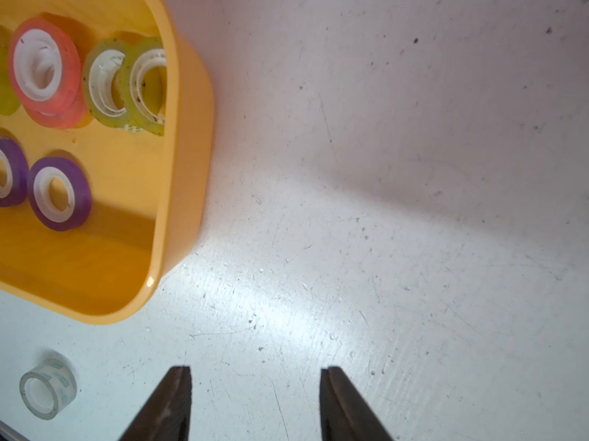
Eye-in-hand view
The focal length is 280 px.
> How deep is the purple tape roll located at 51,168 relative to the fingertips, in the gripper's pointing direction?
14.1cm ahead.
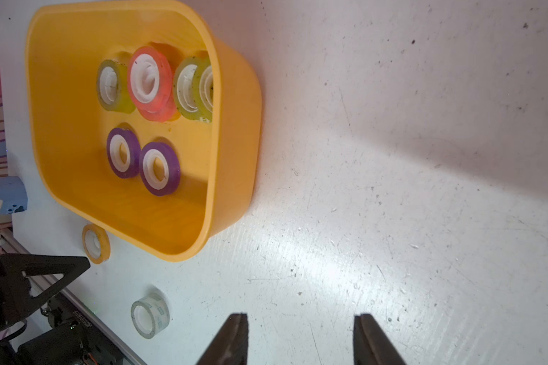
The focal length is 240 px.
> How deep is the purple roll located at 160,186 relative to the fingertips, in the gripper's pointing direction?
17.0cm ahead.
